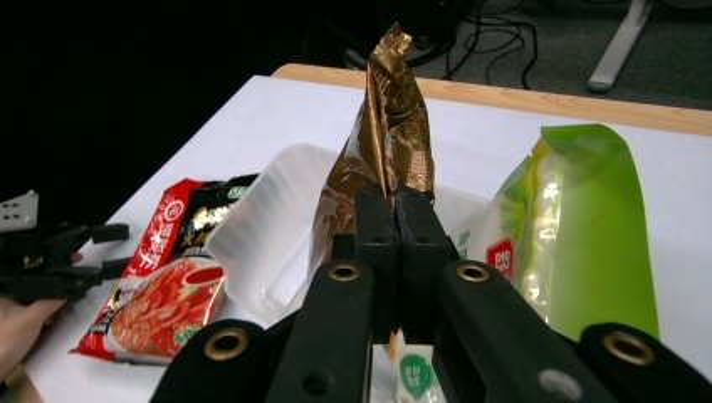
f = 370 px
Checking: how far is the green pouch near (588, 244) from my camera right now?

About 13.0 centimeters

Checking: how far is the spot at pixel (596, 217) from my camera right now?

About 13.2 centimeters

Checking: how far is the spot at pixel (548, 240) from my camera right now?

About 14.2 centimeters

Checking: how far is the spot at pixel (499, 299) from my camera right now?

About 6.5 centimeters

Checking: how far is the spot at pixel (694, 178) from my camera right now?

About 29.5 centimeters

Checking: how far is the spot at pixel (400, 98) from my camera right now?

About 13.5 centimeters

